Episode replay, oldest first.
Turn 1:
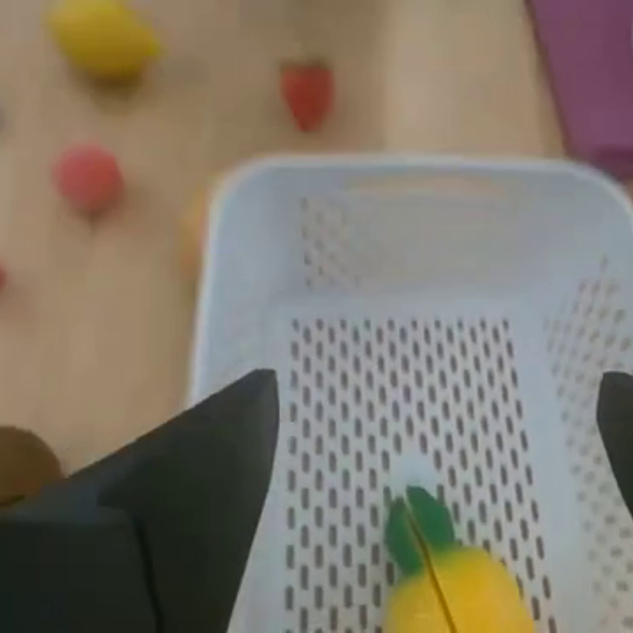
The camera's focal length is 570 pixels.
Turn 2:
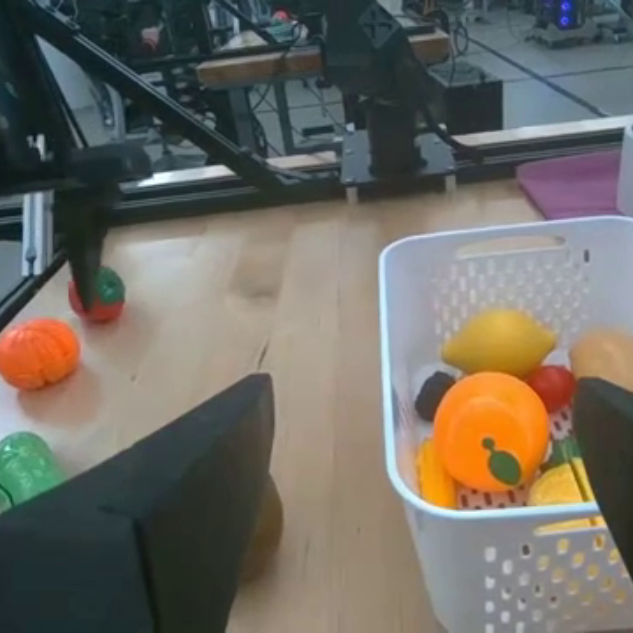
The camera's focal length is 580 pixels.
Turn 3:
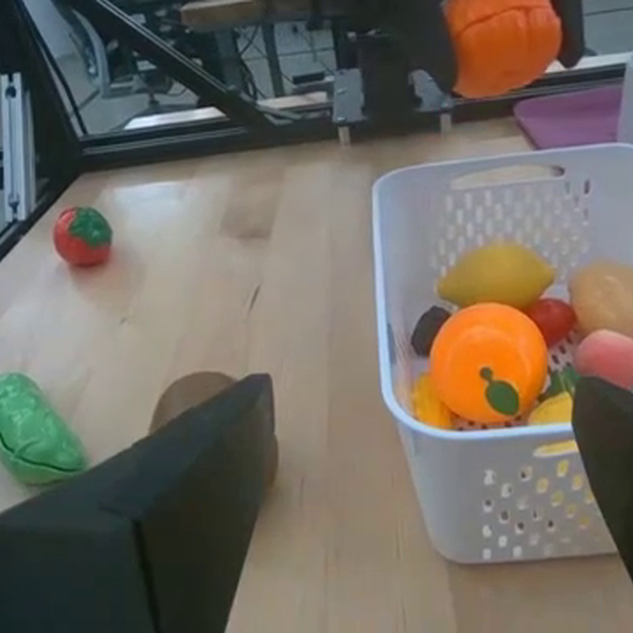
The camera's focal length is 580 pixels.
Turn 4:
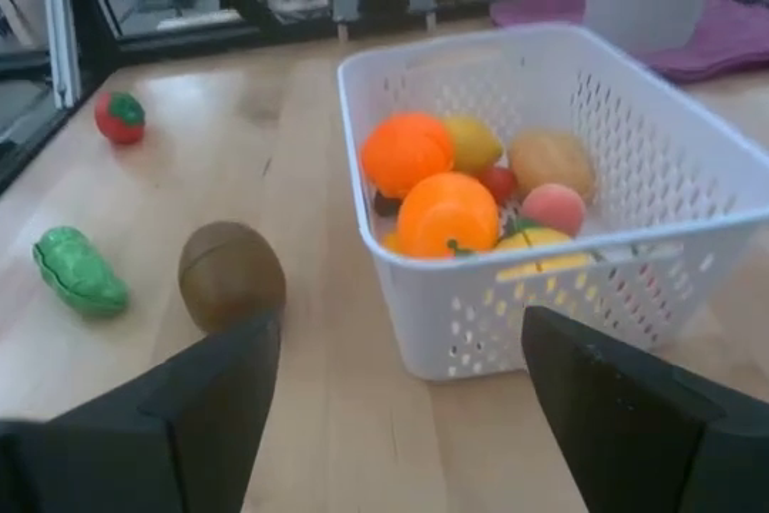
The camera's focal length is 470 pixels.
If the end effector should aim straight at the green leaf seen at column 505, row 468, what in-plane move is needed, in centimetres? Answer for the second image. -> 5 cm to the right and 10 cm down.
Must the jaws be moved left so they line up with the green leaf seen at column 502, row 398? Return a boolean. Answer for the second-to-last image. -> false
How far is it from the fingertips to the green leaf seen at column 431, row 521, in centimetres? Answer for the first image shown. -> The green leaf seen at column 431, row 521 is 12 cm away.
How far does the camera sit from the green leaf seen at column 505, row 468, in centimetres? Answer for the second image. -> Its depth is about 25 cm.
